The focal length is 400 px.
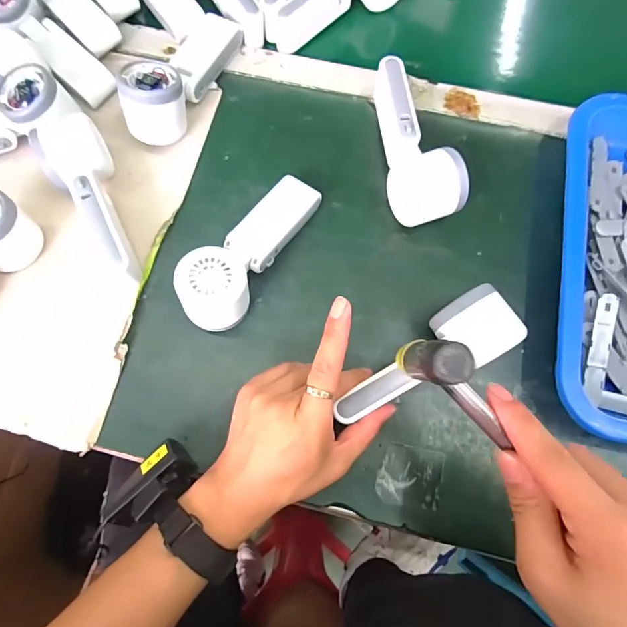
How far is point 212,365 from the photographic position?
0.360 metres

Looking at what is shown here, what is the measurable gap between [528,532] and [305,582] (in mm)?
473

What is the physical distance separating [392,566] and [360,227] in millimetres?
417

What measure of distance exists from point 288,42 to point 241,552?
0.882 metres

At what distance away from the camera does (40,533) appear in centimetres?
83.5

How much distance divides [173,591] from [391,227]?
1.152ft

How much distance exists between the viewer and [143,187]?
0.405 metres

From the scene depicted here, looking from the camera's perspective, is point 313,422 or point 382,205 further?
point 382,205

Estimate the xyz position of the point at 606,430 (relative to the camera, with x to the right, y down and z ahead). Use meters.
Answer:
(0.221, 0.090, 0.311)

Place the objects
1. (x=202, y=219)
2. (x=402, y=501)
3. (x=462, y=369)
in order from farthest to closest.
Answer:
(x=202, y=219)
(x=402, y=501)
(x=462, y=369)

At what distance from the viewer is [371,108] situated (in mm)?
442

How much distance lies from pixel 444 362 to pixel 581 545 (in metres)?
0.110

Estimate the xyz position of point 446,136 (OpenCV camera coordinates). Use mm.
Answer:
(137, -181, 440)

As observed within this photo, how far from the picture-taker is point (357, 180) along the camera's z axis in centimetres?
41.7

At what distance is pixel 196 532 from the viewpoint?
27.1 cm

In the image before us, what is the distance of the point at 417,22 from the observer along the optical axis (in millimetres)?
533

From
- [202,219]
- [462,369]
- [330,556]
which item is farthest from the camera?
[330,556]

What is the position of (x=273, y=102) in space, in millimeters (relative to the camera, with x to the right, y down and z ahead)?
(-44, -221, 444)

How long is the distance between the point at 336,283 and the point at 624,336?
9.81 inches

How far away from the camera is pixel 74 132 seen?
369mm

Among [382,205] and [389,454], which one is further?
[382,205]

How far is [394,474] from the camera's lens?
328mm
